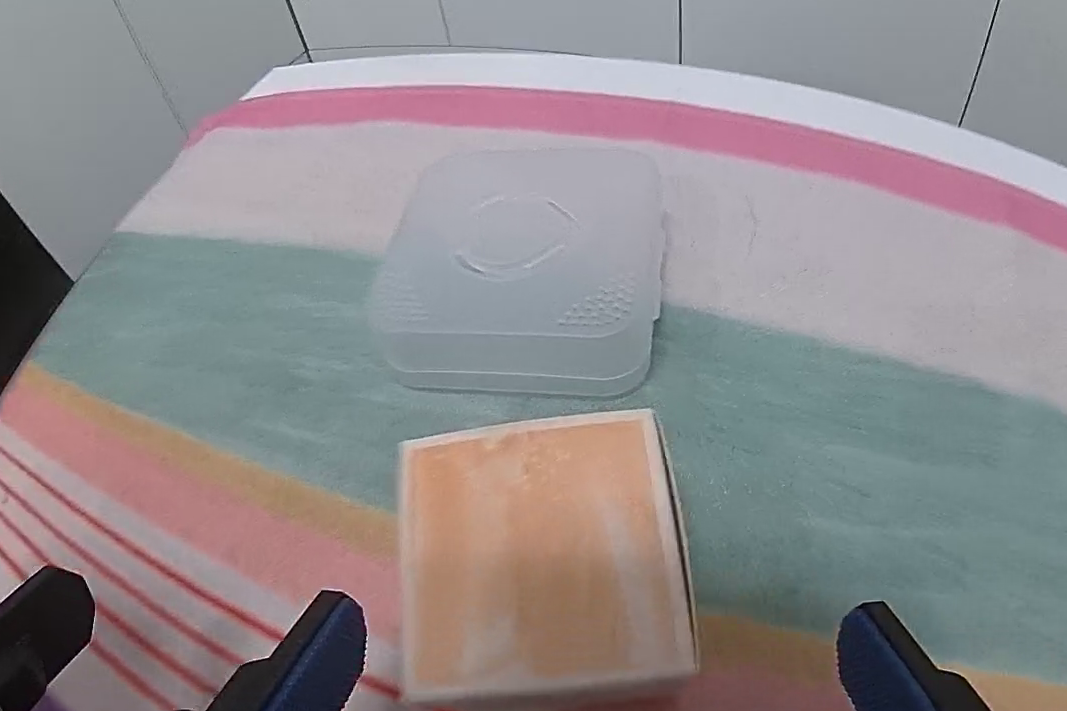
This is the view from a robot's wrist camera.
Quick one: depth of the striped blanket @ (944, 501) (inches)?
approx. 5.7 in
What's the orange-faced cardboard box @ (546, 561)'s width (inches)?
approx. 2.0 in
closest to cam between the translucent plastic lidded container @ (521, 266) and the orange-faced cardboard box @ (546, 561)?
the orange-faced cardboard box
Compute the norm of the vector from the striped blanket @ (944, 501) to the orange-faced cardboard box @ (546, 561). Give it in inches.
approx. 4.4 in
